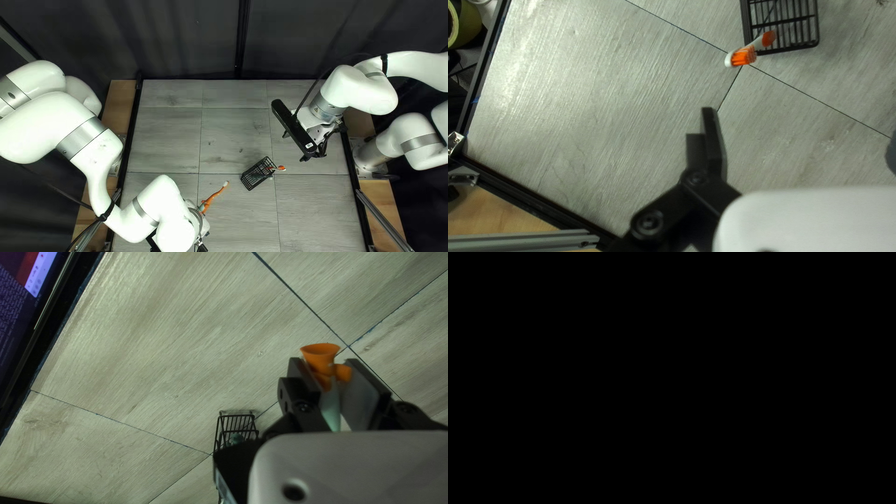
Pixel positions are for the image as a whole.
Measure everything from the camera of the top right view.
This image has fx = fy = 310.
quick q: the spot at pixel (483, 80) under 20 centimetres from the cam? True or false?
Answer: false
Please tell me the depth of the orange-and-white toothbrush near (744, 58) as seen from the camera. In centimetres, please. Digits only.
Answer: 23.0
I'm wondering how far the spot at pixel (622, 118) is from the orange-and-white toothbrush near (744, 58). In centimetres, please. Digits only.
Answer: 22.9
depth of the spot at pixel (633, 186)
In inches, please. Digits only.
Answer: 17.4
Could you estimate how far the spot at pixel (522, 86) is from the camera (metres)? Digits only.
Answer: 0.431
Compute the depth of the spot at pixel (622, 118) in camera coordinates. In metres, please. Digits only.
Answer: 0.420
